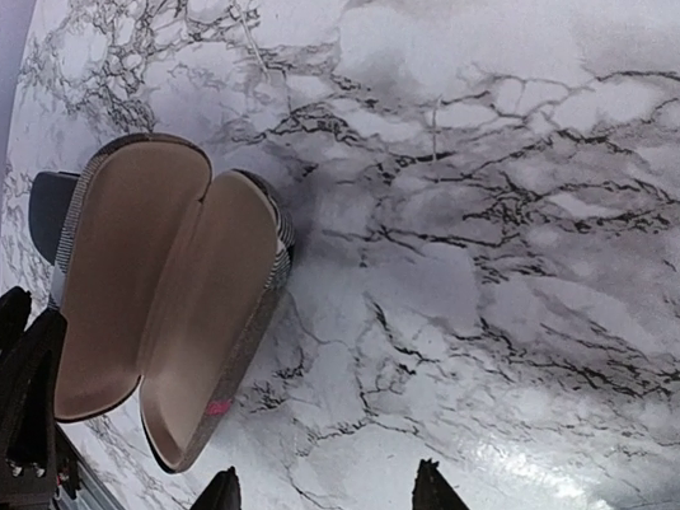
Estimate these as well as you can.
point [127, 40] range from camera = 0.250 m.
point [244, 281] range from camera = 0.165 m.
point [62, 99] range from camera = 0.313 m.
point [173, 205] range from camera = 0.176 m.
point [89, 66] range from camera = 0.284 m.
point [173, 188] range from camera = 0.169 m.
